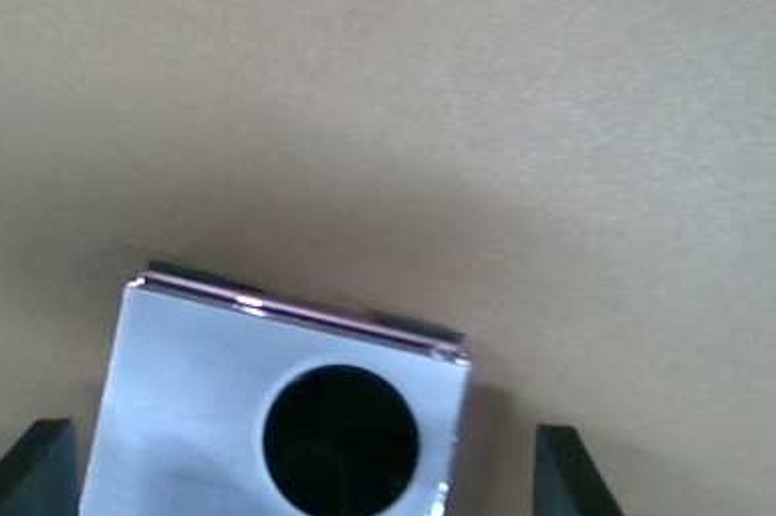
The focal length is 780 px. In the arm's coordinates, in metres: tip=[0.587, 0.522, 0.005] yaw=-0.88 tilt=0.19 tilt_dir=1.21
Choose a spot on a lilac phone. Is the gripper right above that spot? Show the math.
Lilac phone: pixel (261, 478)
Going straight down, the gripper lands at: (312, 442)
Offset right in the picture ≈ -0.009 m
Offset up in the picture ≈ -0.007 m
Picture right, in the arm's axes = (cos(yaw), sin(yaw)) = (cos(-0.88), sin(-0.88)) = (0.637, -0.771)
Picture up, in the arm's axes = (-sin(yaw), cos(yaw)) = (0.771, 0.637)
Move = offset right × picture right + offset up × picture up = -0.009 × (0.637, -0.771) + (-0.007) × (0.771, 0.637) = (-0.011, 0.002) m
New position = tip + move = (0.587, 0.522) + (-0.011, 0.002) = (0.576, 0.524) m
Length of the move = √((-0.011)² + 0.002²) = 0.011 m
Lined up (within 0.02 m)? 0.011 < 0.02, so yes
